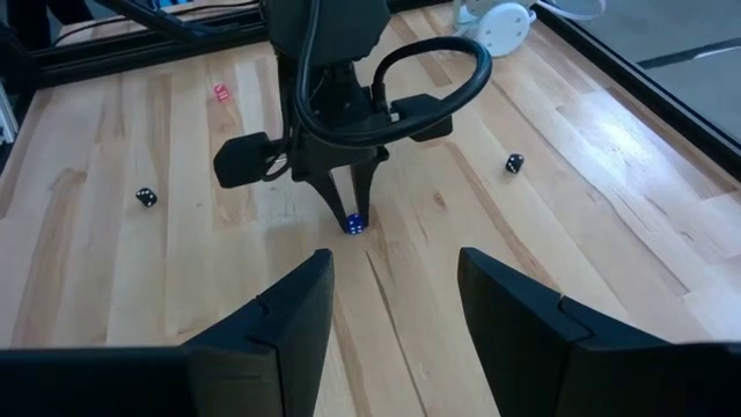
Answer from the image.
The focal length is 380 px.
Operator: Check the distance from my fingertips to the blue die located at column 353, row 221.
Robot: approx 0.235 metres
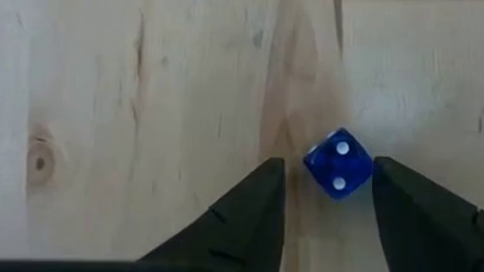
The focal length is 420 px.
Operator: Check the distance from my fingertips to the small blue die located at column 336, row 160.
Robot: approx 0.004 metres
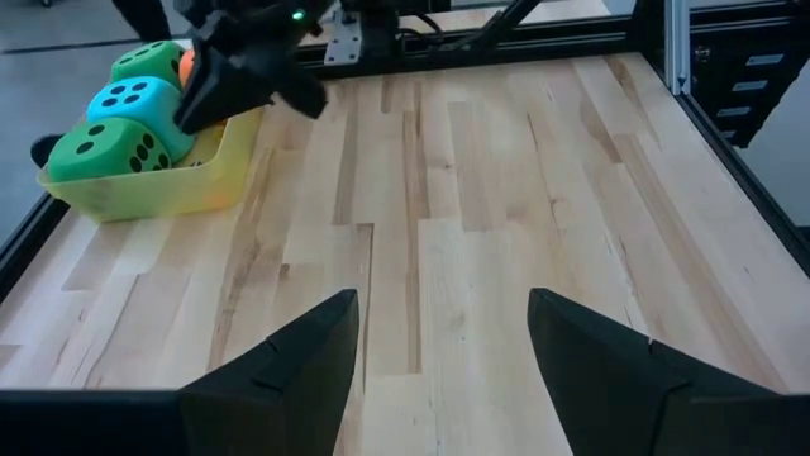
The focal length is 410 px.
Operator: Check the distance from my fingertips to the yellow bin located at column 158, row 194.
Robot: approx 0.409 metres
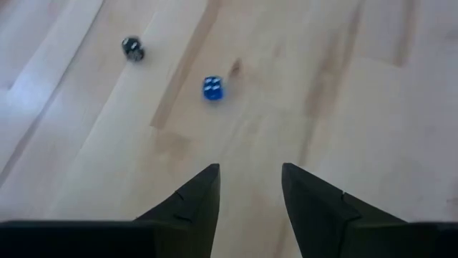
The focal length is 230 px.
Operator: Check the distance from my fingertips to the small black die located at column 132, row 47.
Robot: approx 0.147 metres
